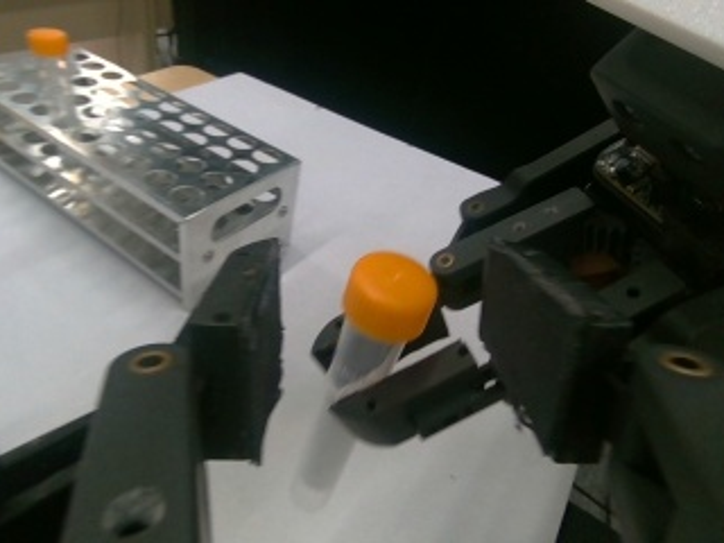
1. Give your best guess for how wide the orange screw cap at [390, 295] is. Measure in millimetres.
20 mm.
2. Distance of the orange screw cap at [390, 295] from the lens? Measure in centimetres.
11.0 cm.
